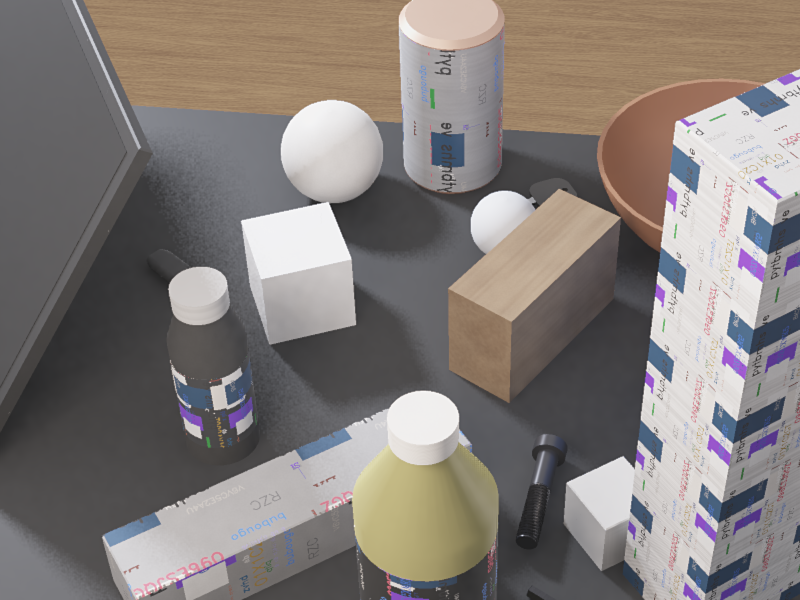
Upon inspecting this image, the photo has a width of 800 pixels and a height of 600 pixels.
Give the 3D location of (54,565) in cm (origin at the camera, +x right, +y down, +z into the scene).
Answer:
(-18.2, 14.0, 80.7)

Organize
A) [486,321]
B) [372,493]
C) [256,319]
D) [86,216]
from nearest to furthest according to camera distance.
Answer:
[372,493]
[86,216]
[486,321]
[256,319]

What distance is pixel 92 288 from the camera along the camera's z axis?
96.0 cm

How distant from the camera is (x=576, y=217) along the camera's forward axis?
895 millimetres

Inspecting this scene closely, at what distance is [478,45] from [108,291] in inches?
10.87

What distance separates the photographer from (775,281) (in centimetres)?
58.4

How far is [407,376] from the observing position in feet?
2.944

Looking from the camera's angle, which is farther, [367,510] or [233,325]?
[233,325]

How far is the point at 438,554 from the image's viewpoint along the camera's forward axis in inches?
25.74

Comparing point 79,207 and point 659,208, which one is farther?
point 659,208

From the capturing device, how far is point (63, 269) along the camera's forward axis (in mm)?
794

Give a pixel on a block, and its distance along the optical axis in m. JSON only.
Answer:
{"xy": [601, 511], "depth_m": 0.777}

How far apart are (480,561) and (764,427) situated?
0.136 metres

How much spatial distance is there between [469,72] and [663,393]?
0.330 metres

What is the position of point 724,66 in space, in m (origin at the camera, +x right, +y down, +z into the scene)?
(0.546, -0.393, 2.574)

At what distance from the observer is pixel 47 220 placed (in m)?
0.820

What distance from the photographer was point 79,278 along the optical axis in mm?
790

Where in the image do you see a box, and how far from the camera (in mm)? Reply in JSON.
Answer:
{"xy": [250, 523], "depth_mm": 773}

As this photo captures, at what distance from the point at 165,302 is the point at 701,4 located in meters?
1.960
